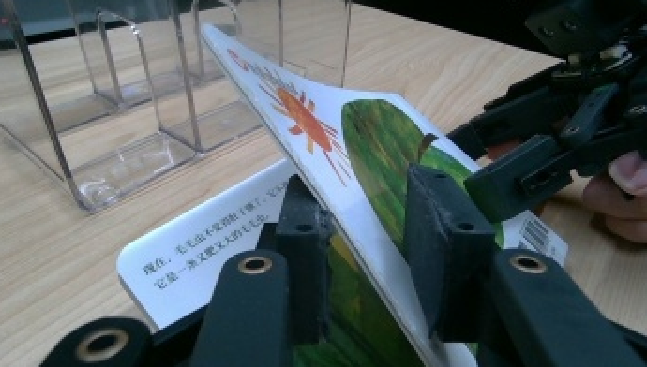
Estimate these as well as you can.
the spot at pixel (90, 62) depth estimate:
32.5 centimeters
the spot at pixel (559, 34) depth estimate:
21.1 centimeters
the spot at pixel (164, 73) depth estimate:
25.8 centimeters
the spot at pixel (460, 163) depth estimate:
21.2 centimeters
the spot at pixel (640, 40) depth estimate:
18.9 centimeters
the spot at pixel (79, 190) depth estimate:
24.1 centimeters
